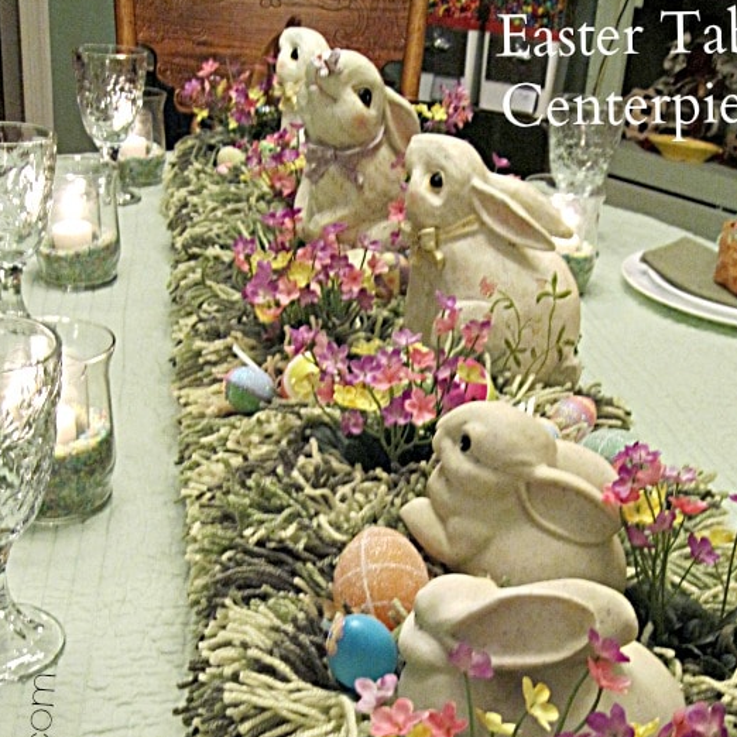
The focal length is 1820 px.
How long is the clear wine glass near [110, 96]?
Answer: 15.1 centimeters.
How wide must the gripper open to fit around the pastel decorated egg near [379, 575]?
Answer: 4.5 centimeters.
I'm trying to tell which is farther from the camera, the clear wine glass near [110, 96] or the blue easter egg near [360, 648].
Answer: The clear wine glass.
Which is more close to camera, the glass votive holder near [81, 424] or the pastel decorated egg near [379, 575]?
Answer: The pastel decorated egg.
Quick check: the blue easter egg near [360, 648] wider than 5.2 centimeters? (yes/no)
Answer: No.
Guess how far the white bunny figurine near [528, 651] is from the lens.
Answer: 82.6 centimeters.
